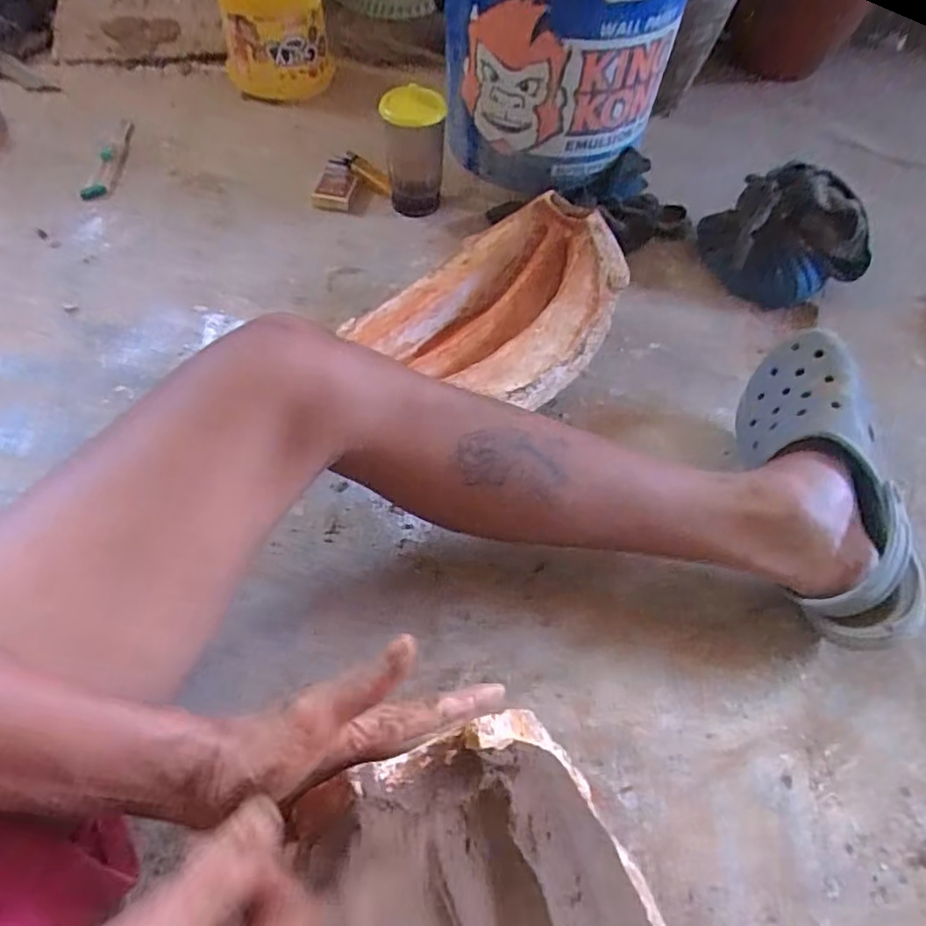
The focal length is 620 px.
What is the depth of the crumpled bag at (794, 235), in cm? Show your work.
Opposite edges: (696, 235), (870, 235)
Physical size ≈ 20.4 cm
Size in the image = 870 - 696 = 174 px
Depth = focal length * physical size / size in the image = 620 * 20.4 / 174 = 72.7 cm
